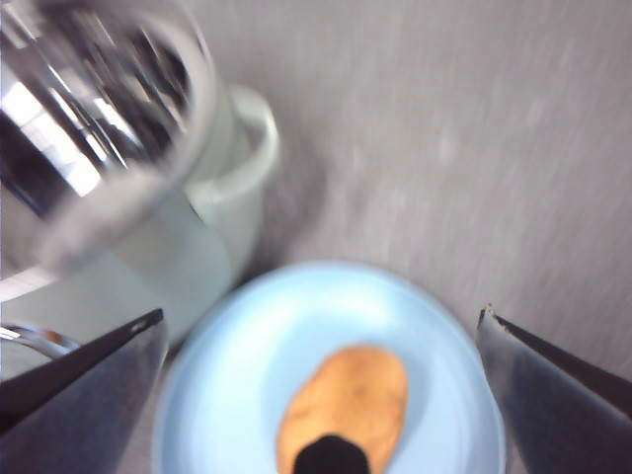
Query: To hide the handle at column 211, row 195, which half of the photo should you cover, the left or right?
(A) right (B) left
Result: B
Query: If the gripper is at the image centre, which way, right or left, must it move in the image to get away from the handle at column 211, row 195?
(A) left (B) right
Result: B
